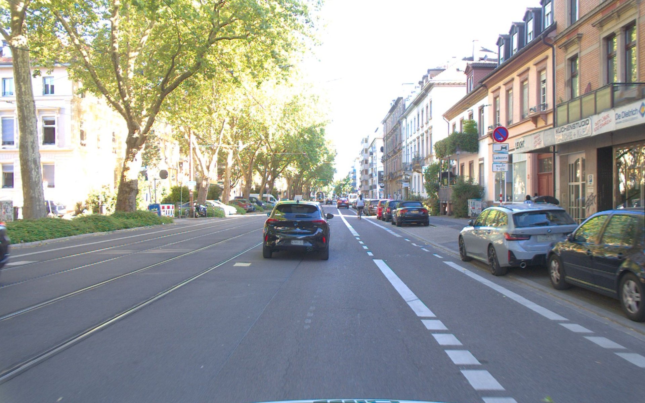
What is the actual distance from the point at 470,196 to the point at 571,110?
50.2ft

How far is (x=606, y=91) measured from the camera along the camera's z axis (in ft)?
57.3

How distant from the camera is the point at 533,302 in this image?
27.4 feet

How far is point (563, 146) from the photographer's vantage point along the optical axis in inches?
923

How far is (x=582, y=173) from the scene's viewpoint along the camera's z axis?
23.8 m

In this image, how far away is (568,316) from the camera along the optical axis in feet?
24.1

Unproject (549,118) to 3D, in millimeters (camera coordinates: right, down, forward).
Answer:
(10230, -3530, 25008)

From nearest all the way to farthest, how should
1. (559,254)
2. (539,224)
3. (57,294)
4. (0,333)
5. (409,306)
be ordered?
(0,333) < (409,306) < (57,294) < (559,254) < (539,224)

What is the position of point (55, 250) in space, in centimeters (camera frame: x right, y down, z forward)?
(-797, 147, 1591)

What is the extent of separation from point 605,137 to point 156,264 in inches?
643

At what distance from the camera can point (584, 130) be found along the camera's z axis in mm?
17713

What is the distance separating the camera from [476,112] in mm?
37552

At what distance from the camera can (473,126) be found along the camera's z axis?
37246 mm

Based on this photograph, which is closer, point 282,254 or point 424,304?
point 424,304

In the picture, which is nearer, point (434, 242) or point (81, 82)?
point (434, 242)

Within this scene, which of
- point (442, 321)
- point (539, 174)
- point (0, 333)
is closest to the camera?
point (0, 333)

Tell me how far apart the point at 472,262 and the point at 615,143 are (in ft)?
28.9

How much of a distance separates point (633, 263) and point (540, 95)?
825 inches

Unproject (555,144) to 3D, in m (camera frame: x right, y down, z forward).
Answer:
(8.40, -1.87, 20.01)

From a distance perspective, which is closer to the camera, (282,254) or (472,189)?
(282,254)

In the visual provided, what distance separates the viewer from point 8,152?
47.0 meters

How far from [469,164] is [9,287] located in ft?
114

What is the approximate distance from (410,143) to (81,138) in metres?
38.7
